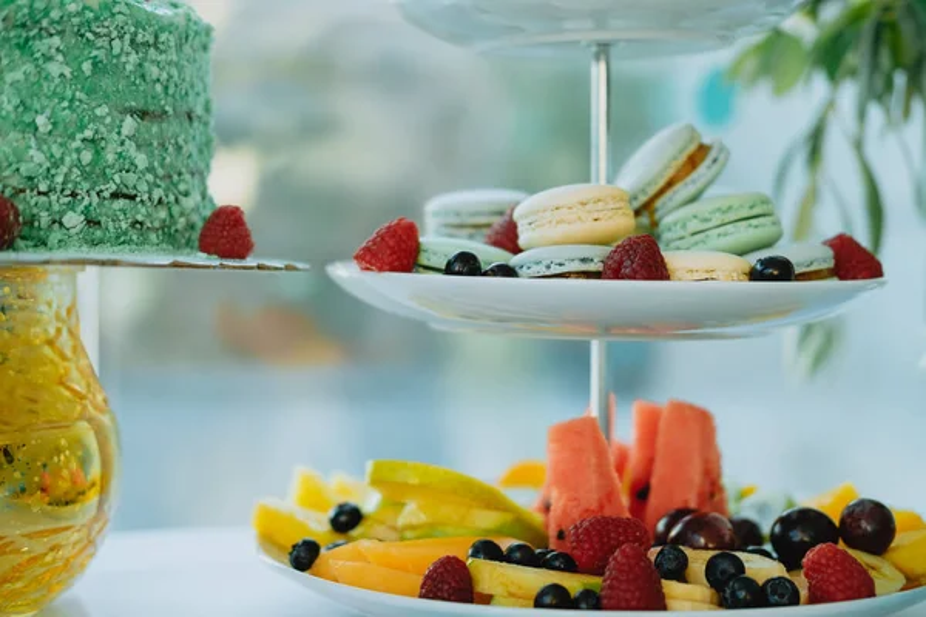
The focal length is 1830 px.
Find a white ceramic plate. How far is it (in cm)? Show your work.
Pixel: (601, 304)
Endpoints: (332, 276), (878, 286)
Size in pixels = √((878 - 332)² + (286 - 276)²) = 546 px
Physical size ≈ 18.5 cm
Distance from the camera = focal length × physical size / size in pixels = 1830 × 18.5 / 546 = 62.0 cm
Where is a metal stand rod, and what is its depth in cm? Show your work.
Pixel: (601, 176)
Endpoints: (601, 43), (607, 438)
Size in pixels = √((607 - 601)² + (438 - 43)²) = 395 px
Physical size ≈ 15.7 cm
Distance from the camera = focal length × physical size / size in pixels = 1830 × 15.7 / 395 = 72.7 cm
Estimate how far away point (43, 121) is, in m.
0.597
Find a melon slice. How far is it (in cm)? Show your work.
Pixel: (581, 477)
Endpoints: (564, 548), (582, 418)
Size in pixels = √((582 - 564)² + (548 - 418)²) = 131 px
Physical size ≈ 4.9 cm
Distance from the camera = focal length × physical size / size in pixels = 1830 × 4.9 / 131 = 68.5 cm
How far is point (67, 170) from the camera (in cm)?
60.1
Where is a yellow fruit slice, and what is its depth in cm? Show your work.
Pixel: (449, 492)
Endpoints: (368, 466), (544, 523)
Size in pixels = √((544 - 368)² + (523 - 466)²) = 185 px
Physical size ≈ 7.0 cm
Distance from the camera = focal length × physical size / size in pixels = 1830 × 7.0 / 185 = 69.2 cm
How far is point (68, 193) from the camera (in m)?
0.602
